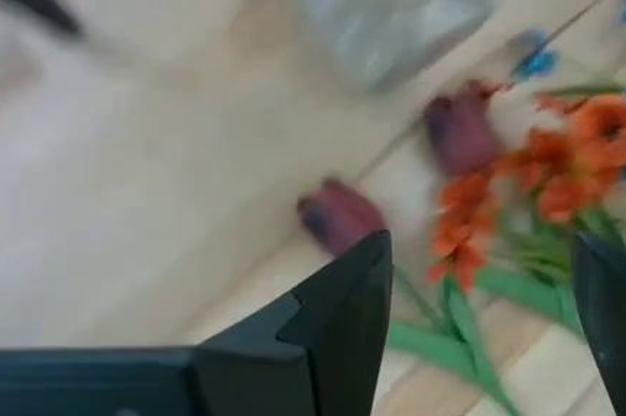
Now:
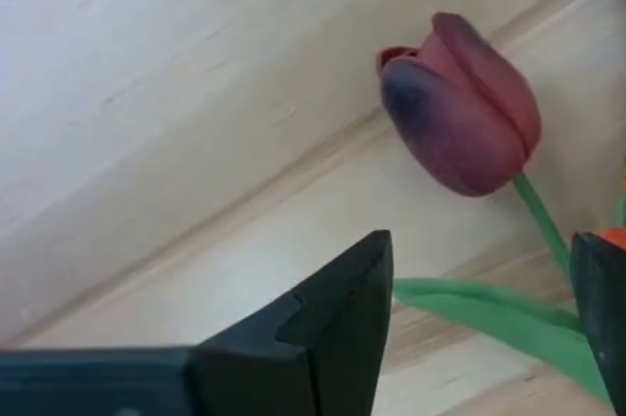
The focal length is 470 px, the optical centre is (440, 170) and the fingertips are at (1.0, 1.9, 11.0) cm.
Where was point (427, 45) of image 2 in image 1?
[321, 194]
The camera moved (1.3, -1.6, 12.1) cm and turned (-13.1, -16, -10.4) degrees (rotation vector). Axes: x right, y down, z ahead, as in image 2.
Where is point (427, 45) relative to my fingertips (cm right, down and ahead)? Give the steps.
Same point in image 1: (321, 194)
Lens distortion: small, but the parallax is too slight for a reliable depth
Depth ≈ 11.5 cm
Right of the camera = (x - centre x) × depth / focal length = (427 - 440) × 11.5 / 470 = -0.3 cm
Down from the camera = (y - centre y) × depth / focal length = (45 - 170) × 11.5 / 470 = -3.1 cm
From the fingertips = (right, down, depth) - fingertips = (-0.3, -3.1, 11.5) - (1.0, 1.9, 11.0) = (-1.3, -5.0, 0.5) cm
Between the fingers? no
